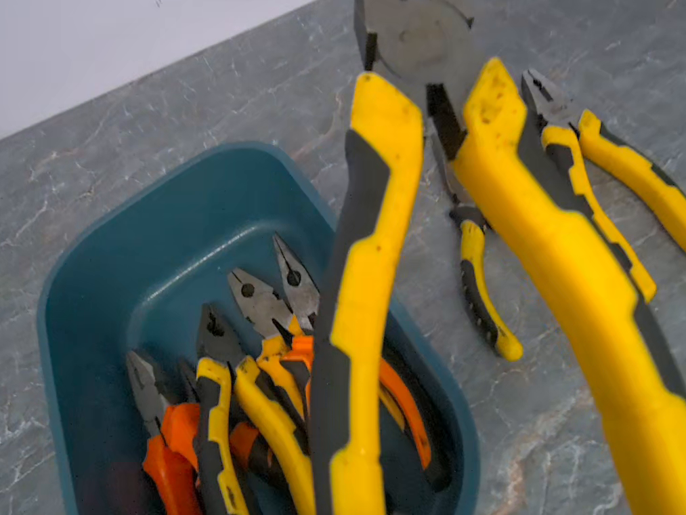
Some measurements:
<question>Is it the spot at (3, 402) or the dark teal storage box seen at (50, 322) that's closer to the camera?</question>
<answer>the dark teal storage box seen at (50, 322)</answer>
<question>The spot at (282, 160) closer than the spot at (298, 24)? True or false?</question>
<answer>true</answer>
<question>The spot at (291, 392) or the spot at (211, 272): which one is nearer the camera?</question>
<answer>the spot at (291, 392)</answer>
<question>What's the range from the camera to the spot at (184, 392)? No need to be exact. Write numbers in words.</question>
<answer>two hundred sixty-six millimetres</answer>
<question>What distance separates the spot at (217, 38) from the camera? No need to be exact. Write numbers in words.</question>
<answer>four hundred eighty-six millimetres</answer>
